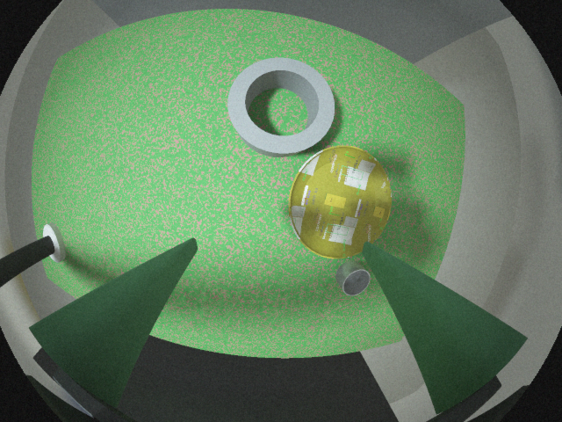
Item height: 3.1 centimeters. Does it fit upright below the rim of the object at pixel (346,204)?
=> Nope
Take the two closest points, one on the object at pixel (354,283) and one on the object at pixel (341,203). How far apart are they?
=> About 1.9 centimeters
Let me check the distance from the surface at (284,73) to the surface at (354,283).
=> About 30.6 centimeters
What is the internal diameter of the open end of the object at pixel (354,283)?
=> About 4.2 centimeters
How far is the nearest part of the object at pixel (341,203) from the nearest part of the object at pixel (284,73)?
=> About 1.1 centimeters
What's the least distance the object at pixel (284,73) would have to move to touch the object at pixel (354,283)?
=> About 17.2 centimeters
